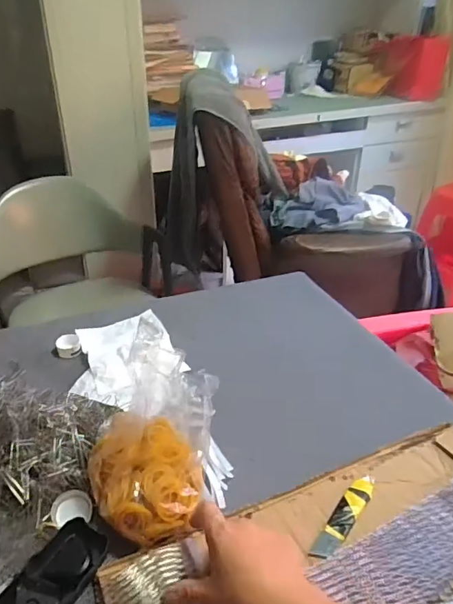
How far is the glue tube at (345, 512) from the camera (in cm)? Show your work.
Edges: (370, 476), (317, 559)
Physical size ≈ 9.6 cm
Size in pixels = sqrt((370 - 317)^2 + (559 - 476)^2) = 98 px
Focal length ≈ 460 px
Distance from the camera = focal length * physical size / size in pixels = 460 * 9.6 / 98 = 45.1 cm
